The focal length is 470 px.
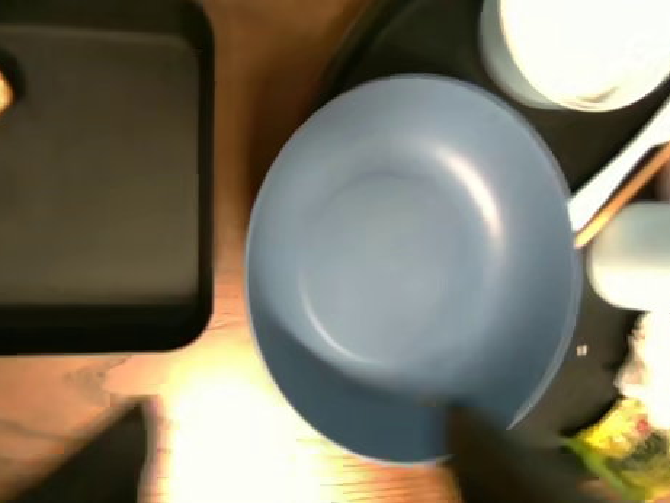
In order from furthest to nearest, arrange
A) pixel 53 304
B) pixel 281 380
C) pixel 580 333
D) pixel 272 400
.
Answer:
1. pixel 580 333
2. pixel 272 400
3. pixel 53 304
4. pixel 281 380

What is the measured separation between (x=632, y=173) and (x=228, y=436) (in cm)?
32.4

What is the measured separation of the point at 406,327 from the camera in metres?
0.306

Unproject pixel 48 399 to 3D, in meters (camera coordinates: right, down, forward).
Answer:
(-0.169, 0.087, 0.265)

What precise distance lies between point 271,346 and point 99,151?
14.8 cm

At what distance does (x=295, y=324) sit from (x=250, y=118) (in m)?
0.126

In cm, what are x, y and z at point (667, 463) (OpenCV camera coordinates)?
(20.9, 13.3, 31.1)

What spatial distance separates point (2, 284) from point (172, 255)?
0.096 m

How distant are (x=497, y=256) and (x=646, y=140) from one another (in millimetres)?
137

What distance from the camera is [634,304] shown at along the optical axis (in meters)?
0.328

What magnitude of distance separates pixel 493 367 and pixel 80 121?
0.930ft

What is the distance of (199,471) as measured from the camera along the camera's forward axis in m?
0.289

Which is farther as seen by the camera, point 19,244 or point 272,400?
point 272,400

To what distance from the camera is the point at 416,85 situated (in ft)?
0.845

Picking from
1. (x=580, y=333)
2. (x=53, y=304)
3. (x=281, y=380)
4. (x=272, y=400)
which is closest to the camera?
(x=281, y=380)

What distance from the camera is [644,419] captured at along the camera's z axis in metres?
0.332

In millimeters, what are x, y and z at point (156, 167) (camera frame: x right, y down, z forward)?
(-105, -49, 268)

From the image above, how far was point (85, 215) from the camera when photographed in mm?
261

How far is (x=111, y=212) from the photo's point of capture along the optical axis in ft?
0.866

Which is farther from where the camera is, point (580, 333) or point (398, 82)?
point (580, 333)

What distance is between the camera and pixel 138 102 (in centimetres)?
26.3

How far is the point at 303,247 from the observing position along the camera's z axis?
0.275m

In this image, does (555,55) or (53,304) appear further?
(555,55)
